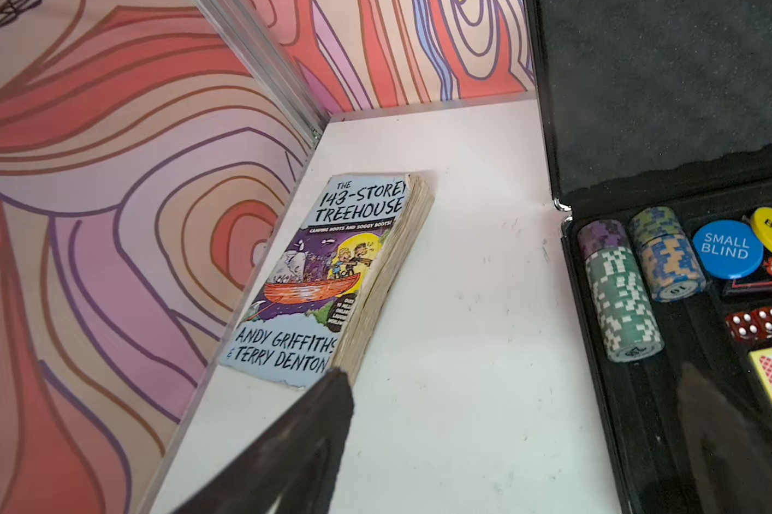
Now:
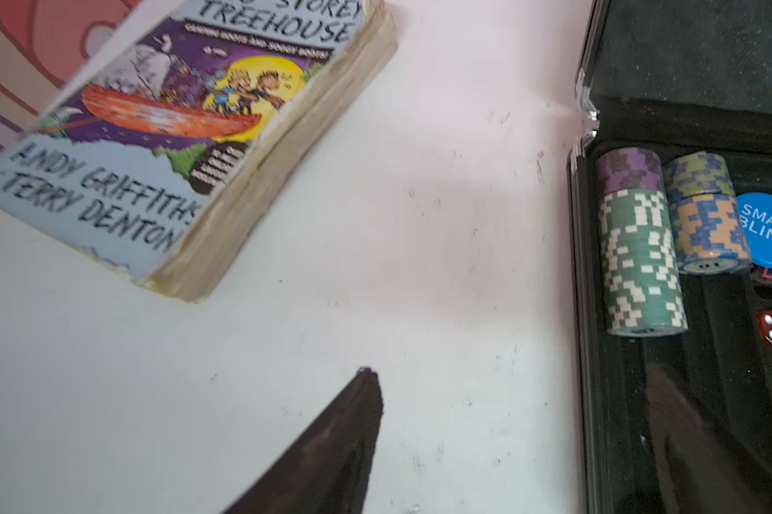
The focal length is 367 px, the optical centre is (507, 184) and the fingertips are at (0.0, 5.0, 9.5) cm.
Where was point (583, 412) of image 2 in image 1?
[605, 426]
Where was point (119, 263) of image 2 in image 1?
[300, 386]
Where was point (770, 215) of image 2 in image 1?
[727, 236]
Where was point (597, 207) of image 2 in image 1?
[583, 270]
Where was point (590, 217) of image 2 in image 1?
[579, 278]
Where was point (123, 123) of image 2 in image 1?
[287, 301]
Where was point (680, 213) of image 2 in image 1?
[643, 257]
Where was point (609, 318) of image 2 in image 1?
[605, 348]
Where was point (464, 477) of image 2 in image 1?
[531, 493]
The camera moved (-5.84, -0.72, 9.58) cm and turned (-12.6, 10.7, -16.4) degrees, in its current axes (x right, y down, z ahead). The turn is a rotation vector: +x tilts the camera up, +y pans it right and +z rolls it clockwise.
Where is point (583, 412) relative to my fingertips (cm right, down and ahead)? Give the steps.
Match in image 1: (605, 426)
Lens distortion: small
With the camera's turn undone = (605, 426) rotated by (12.6, -10.7, 16.4) degrees = (476, 328)
Disparity in x = 476 - 583 = -107 px
Pixels from centre = 476 - 507 = -31 px
Depth = (focal length · move right - pixels from centre · move ahead) / disparity = (367 · (-5.84) - (-31) · 9.58) / (-107) = (-2143.28 - (-296.98)) / (-107) = -1846.3 / (-107) = 17.3 cm
Right of the camera ≈ 3.5 cm
Down from the camera ≈ 10.1 cm
From the fingertips = (right, down, depth) - fingertips = (3.5, 10.1, 17.3) - (0.0, 5.0, 9.5) = (3.5, 5.1, 7.8) cm
Would the fingertips close on that exact spot? no
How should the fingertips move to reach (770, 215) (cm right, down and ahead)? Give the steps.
Match in image 1: (727, 236)
Lens distortion: small
With the camera's turn undone = (727, 236) rotated by (12.6, -10.7, 16.4) degrees = (630, 200)
Disparity in x = 630 - 770 = -140 px
Pixels from centre = 630 - 507 = 123 px
Depth = (focal length · move right - pixels from centre · move ahead) / disparity = (367 · (-5.84) - 123 · 9.58) / (-140) = (-2143.28 - 1178.34) / (-140) = -3321.62 / (-140) = 23.7 cm
Right of the camera = (x - centre x) · depth / focal length = (770 - 507) · 23.7 / 367 = 17.0 cm
Down from the camera = (y - centre y) · depth / focal length = (215 - 184) · 23.7 / 367 = 2.0 cm
From the fingertips = (right, down, depth) - fingertips = (17.0, 2.0, 23.7) - (0.0, 5.0, 9.5) = (17.0, -3.0, 14.2) cm
Would the fingertips close on that exact spot? no
